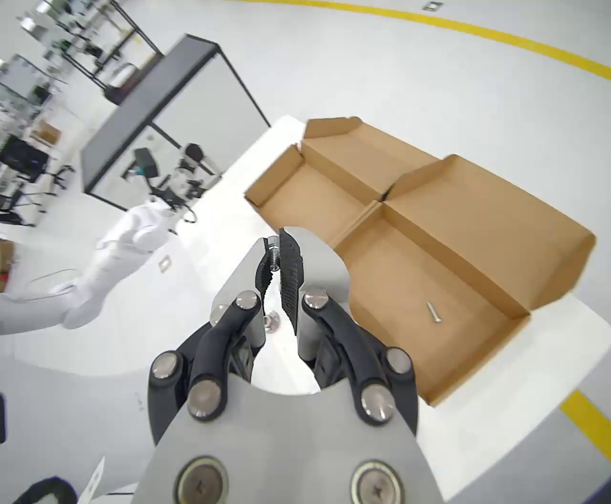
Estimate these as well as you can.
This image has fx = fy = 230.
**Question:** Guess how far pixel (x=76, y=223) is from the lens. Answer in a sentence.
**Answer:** Looking through the camera, pixel (x=76, y=223) is about 2676 mm away.

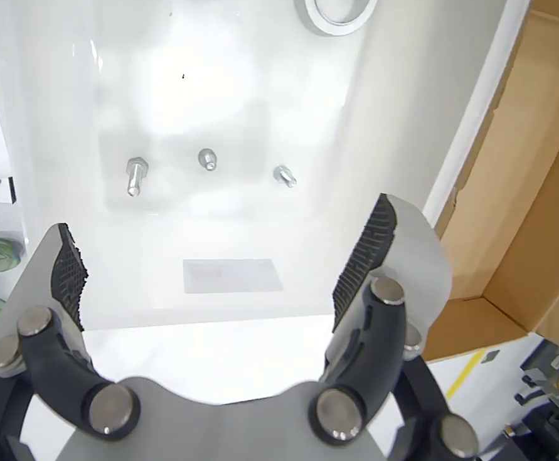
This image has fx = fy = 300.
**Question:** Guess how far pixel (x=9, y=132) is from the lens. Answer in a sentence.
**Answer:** Looking through the camera, pixel (x=9, y=132) is about 85 mm away.

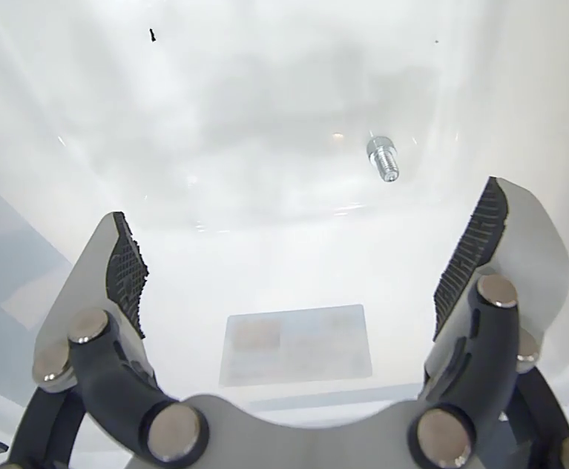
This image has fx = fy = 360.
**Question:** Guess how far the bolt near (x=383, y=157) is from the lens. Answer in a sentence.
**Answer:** Looking through the camera, the bolt near (x=383, y=157) is about 149 mm away.

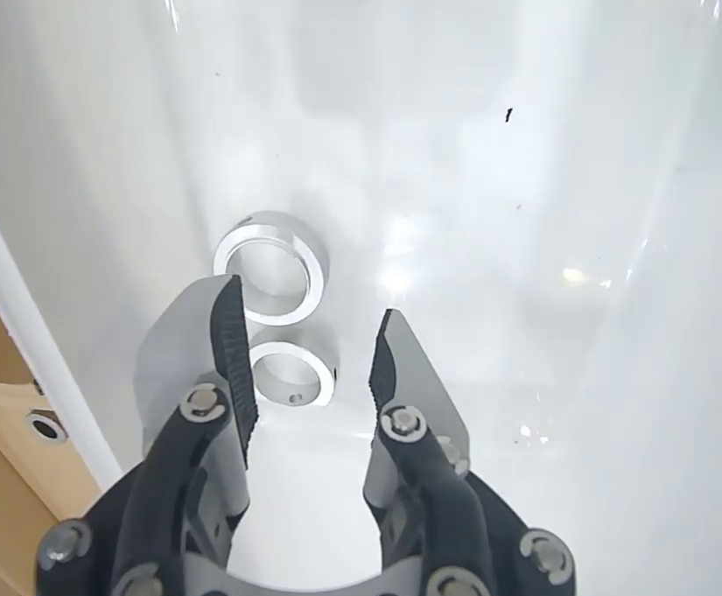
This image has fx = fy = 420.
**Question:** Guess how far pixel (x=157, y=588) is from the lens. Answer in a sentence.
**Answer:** Looking through the camera, pixel (x=157, y=588) is about 53 mm away.

